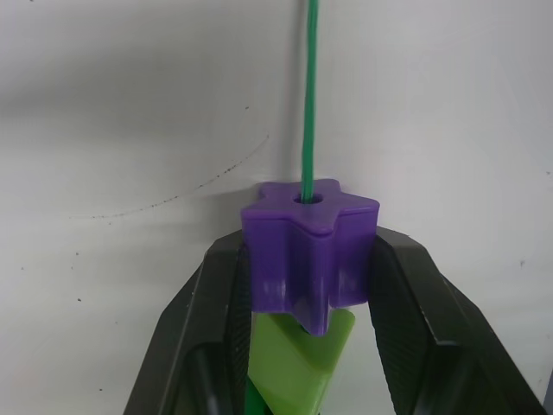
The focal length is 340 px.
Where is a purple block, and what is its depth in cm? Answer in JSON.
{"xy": [309, 250], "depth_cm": 7.5}
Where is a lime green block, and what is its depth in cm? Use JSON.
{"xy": [292, 362], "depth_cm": 10.1}
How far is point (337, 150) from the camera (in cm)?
9.7
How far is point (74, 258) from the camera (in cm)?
10.4
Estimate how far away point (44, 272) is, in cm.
10.5
